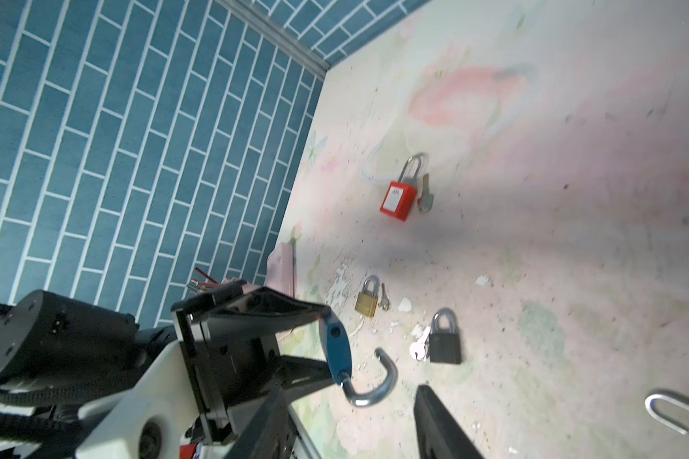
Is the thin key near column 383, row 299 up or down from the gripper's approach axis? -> Down.
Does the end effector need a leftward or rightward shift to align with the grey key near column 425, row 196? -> Right.
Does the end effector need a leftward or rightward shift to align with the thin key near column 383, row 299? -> Right.
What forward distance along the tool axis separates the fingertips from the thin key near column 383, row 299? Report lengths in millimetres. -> 240 millimetres.
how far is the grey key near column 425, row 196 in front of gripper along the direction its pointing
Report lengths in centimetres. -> 28.4 centimetres.
